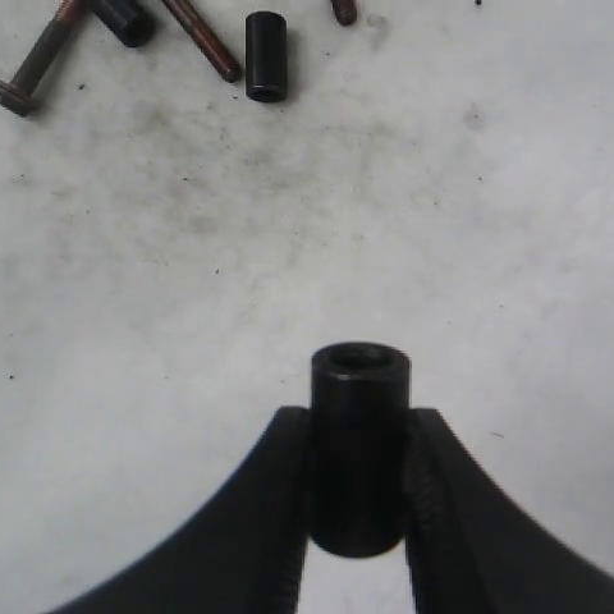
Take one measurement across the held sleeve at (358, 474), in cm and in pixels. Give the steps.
Actual size ~ 3.7 cm
Edges: (357, 557), (361, 342)
Size in pixels = sqrt((361 - 357)**2 + (557 - 342)**2) = 215 px
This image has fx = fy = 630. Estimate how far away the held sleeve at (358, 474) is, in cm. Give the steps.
Distance = focal length * actual size / size in pixels = 630 * 3.7 / 215 = 10.8 cm
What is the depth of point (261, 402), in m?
0.269
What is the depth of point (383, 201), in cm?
26.9
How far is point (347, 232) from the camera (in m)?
0.270
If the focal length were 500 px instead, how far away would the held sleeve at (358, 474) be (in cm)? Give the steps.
Distance = focal length * actual size / size in pixels = 500 * 3.7 / 215 = 8.6 cm
